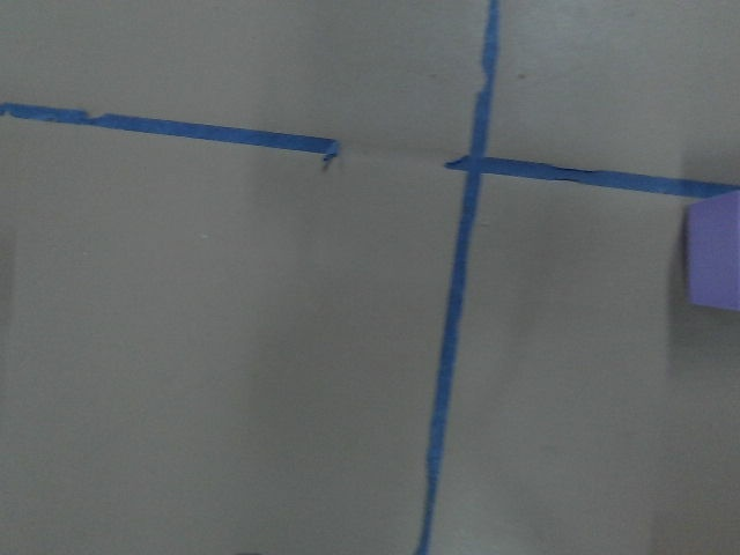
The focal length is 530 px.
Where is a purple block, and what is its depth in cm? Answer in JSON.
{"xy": [712, 216], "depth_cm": 28.7}
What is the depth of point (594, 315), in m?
0.33
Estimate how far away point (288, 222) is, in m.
0.36
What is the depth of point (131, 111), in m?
0.37
